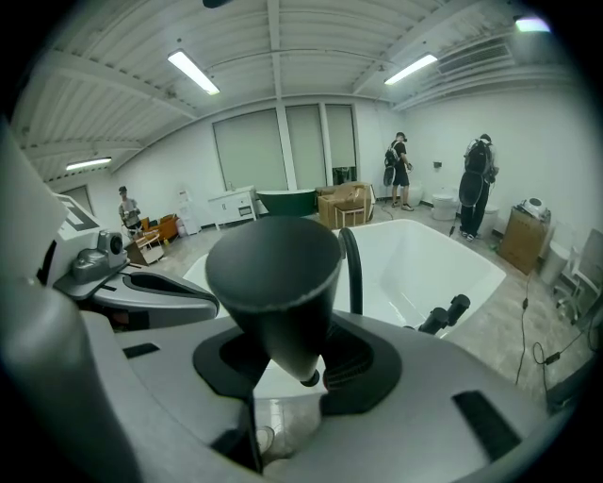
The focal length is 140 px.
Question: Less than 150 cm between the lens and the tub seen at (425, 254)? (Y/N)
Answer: Y

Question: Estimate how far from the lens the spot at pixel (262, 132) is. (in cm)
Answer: Depth: 284.6 cm.

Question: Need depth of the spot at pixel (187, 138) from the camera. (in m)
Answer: 2.532 m, roughly.

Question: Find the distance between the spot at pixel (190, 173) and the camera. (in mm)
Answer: Roughly 2916 mm.

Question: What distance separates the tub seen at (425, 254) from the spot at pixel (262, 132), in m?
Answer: About 3.797 m apart.

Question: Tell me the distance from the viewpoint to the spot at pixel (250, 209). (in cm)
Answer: Maybe 310.3 cm.

